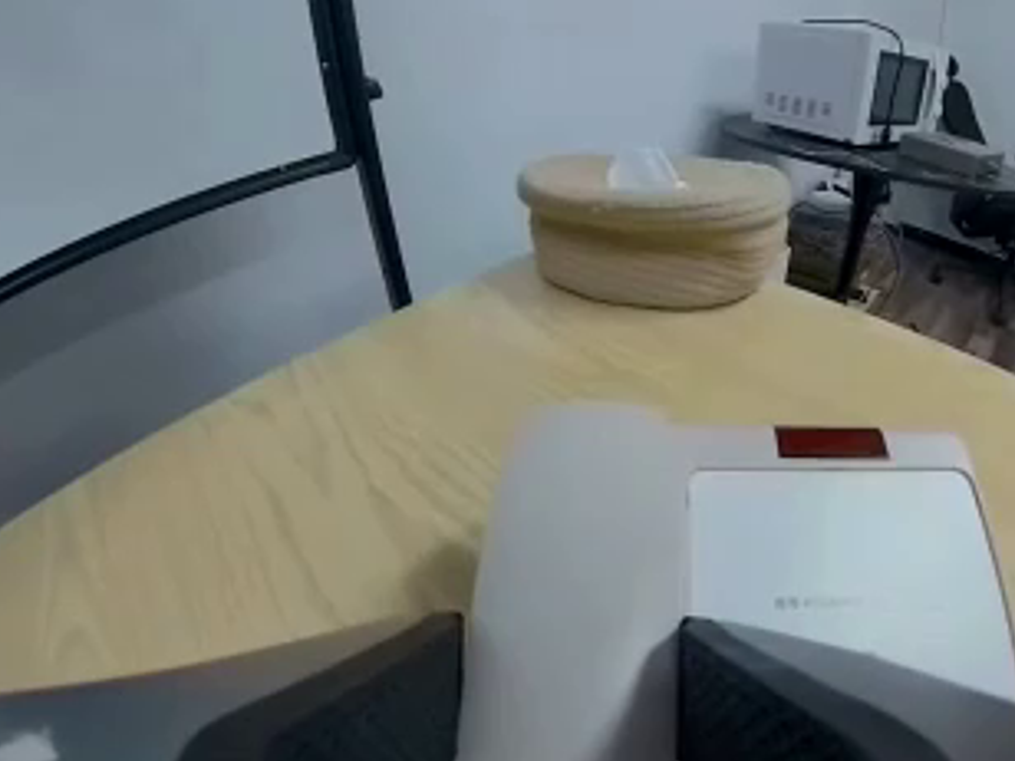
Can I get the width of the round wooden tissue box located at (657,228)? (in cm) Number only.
8.7
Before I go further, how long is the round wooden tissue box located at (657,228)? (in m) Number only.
0.188
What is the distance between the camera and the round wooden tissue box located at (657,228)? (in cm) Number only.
32.0
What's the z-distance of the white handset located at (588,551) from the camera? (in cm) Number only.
10.7
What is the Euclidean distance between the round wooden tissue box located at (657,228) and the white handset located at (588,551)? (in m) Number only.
0.262
